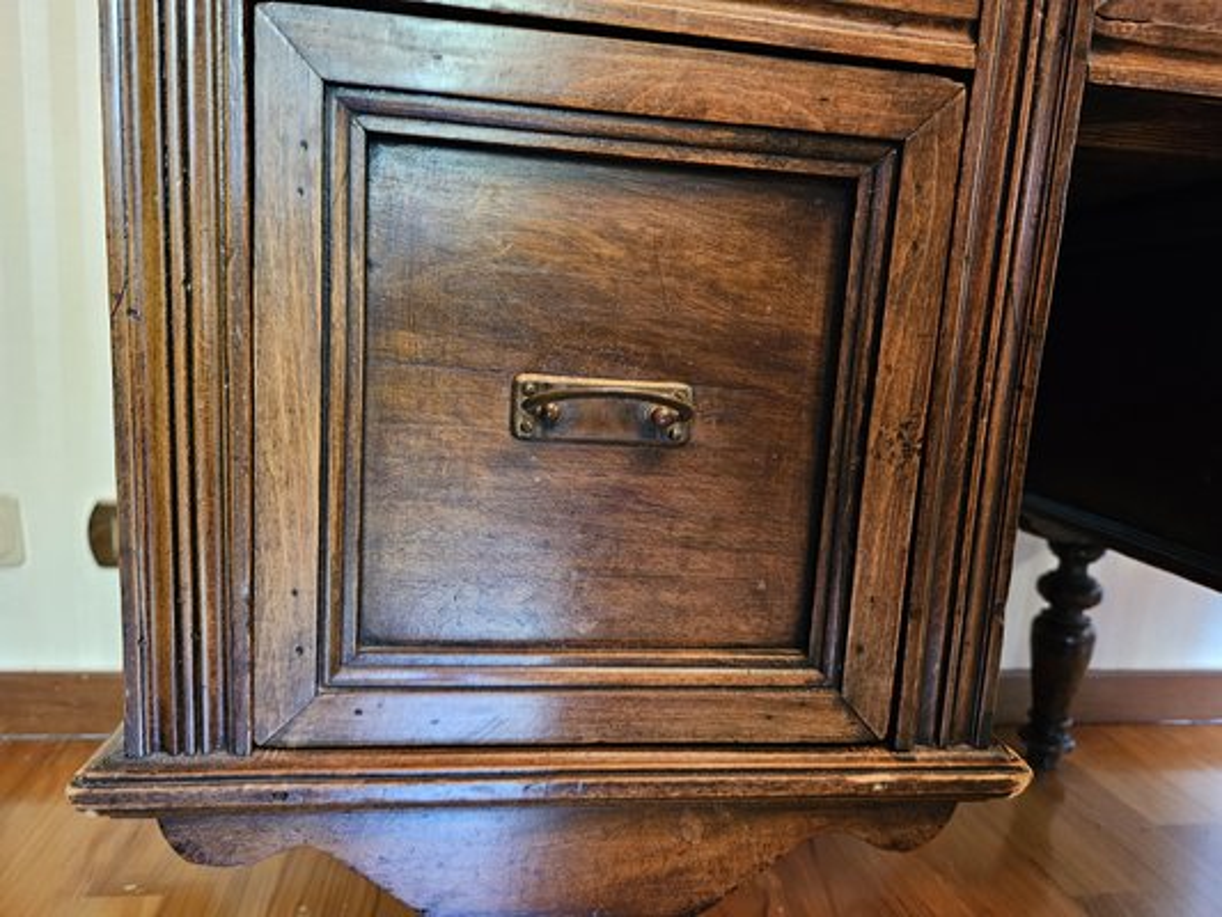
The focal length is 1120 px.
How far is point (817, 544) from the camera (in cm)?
57.6
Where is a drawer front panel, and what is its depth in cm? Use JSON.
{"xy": [613, 319], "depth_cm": 54.3}
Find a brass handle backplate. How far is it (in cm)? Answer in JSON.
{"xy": [601, 411], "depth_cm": 54.8}
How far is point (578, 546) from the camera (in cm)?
55.9
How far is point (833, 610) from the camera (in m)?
0.58
